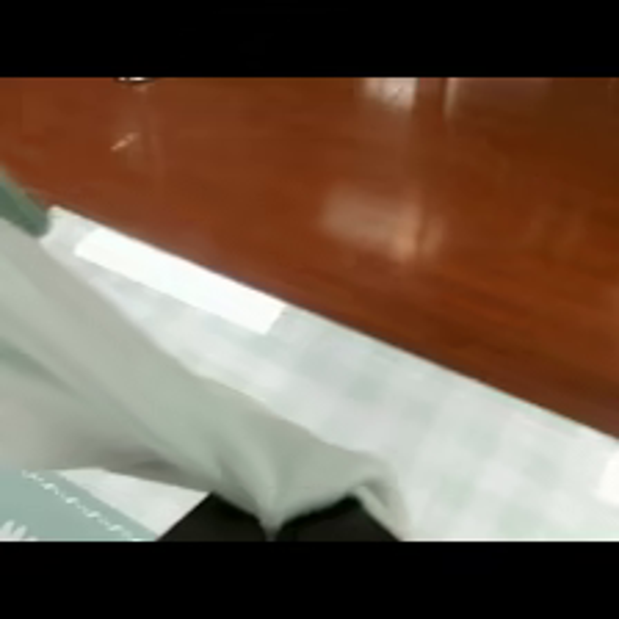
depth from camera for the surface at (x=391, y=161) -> Somewhere near 104.1 cm.
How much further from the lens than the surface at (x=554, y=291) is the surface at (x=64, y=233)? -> Approximately 15.5 cm.
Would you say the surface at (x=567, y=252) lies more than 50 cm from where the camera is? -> yep
